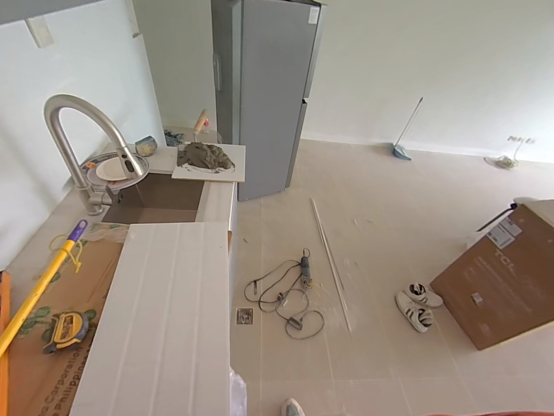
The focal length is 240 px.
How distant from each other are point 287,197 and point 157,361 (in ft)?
7.12

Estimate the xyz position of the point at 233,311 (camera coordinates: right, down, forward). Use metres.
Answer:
(-0.290, 0.688, 1.627)

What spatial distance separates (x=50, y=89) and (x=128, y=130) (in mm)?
682

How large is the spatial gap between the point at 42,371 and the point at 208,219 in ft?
1.80

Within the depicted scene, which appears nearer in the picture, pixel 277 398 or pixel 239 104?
pixel 277 398

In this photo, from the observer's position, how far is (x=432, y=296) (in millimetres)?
1944

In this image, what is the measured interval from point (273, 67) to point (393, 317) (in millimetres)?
2091

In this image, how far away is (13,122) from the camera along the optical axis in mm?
697

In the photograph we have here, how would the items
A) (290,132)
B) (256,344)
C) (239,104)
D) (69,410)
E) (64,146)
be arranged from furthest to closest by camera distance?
(290,132) > (239,104) > (256,344) > (64,146) > (69,410)

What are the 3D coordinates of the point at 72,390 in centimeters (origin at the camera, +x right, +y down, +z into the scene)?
(-41.7, 37.3, 49.9)

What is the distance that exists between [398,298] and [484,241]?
28.23 inches

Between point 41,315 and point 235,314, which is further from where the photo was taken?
point 235,314

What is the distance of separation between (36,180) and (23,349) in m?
0.51

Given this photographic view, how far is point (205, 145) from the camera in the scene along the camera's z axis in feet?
3.75

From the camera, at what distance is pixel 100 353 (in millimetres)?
542

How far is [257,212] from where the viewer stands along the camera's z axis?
2.32 metres

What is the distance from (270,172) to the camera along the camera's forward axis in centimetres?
241.4

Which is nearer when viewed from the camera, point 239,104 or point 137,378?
point 137,378

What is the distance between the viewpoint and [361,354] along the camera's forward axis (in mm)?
1649

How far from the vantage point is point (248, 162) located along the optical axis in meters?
2.31

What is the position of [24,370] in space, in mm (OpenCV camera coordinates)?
(-529, 339, 511)

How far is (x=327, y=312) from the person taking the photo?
1.72 m

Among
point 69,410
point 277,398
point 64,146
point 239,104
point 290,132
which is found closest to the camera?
point 69,410
